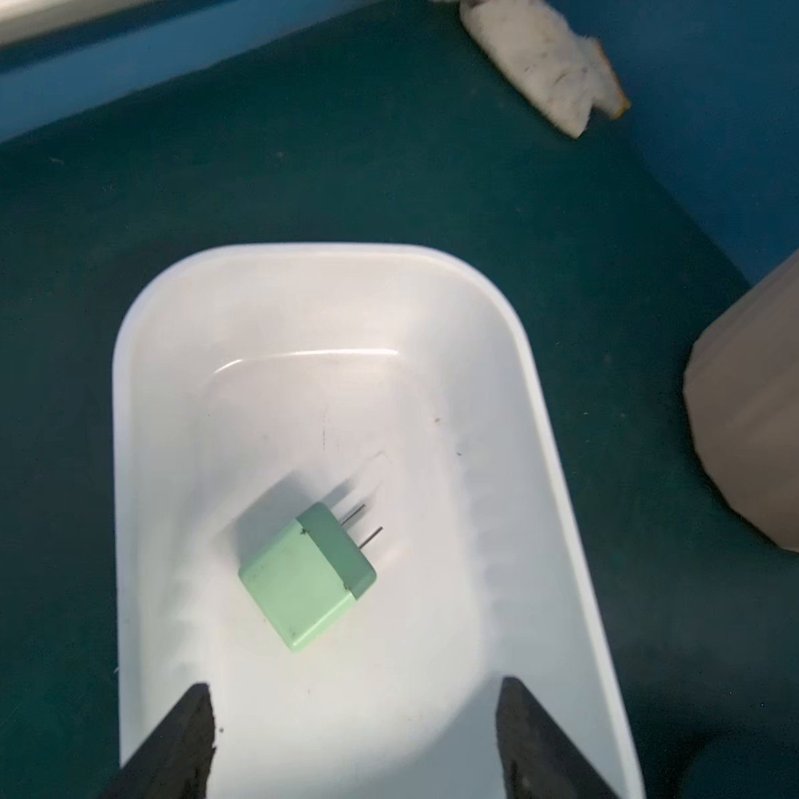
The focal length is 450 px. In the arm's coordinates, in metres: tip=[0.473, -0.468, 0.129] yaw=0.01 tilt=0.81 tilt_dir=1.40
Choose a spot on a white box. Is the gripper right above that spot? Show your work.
White box: at (139, 485)
Spot straight below the gripper: (315, 632)
Error right in the picture ~ -0.064 m
Error up in the picture ~ 0.048 m
Picture right, in the arm's axes = (cos(yaw), sin(yaw)) = (cos(0.01), sin(0.01)) = (1.000, 0.010)
Picture up, in the arm's axes = (-sin(yaw), cos(yaw)) = (-0.010, 1.000)
Move = error right * picture right + error up * picture up = -0.064 * (1.000, 0.010) + 0.048 * (-0.010, 1.000) = (-0.064, 0.047) m
Target = tip + move = (0.473, -0.468) + (-0.064, 0.047) = (0.409, -0.421) m
Distance to move = sqrt((-0.064)**2 + 0.047**2) = 0.079 m
Lined up (within 0.02 m)? 0.079 >= 0.02, so no
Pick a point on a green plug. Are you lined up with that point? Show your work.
Green plug: at (305, 588)
Spot straight below the gripper: (315, 632)
Error right in the picture ~ -0.005 m
Error up in the picture ~ 0.016 m
Picture right, in the arm's axes = (cos(yaw), sin(yaw)) = (cos(0.01), sin(0.01)) = (1.000, 0.010)
Picture up, in the arm's axes = (-sin(yaw), cos(yaw)) = (-0.010, 1.000)
Move = error right * picture right + error up * picture up = -0.005 * (1.000, 0.010) + 0.016 * (-0.010, 1.000) = (-0.005, 0.016) m
Target = tip + move = (0.473, -0.468) + (-0.005, 0.016) = (0.468, -0.452) m
Distance to move = sqrt((-0.005)**2 + 0.016**2) = 0.017 m
Lined up (within 0.02 m)? 0.017 < 0.02, so yes
